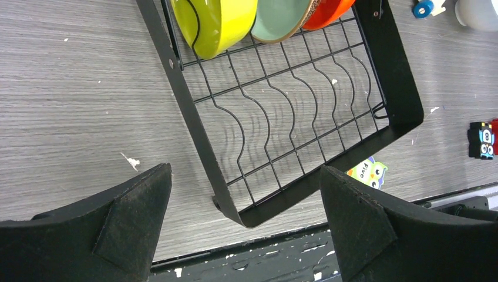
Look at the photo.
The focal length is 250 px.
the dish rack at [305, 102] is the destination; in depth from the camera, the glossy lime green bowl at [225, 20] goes farther
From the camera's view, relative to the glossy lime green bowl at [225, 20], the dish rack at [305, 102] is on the right.
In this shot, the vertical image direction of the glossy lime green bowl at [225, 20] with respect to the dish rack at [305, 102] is up.
